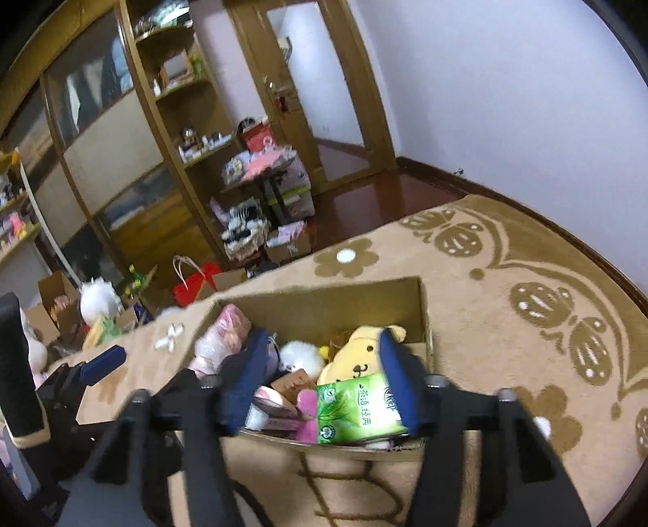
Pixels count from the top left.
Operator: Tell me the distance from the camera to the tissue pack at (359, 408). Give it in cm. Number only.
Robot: 16.2
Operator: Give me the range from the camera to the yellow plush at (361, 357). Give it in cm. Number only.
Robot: 23.2
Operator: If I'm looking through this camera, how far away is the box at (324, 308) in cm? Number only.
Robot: 25.9
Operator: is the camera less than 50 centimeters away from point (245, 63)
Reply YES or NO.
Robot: NO.
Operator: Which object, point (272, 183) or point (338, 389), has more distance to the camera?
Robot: point (272, 183)
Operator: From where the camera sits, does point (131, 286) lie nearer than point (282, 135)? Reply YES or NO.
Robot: YES.
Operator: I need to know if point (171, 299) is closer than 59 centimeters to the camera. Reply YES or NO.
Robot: NO.
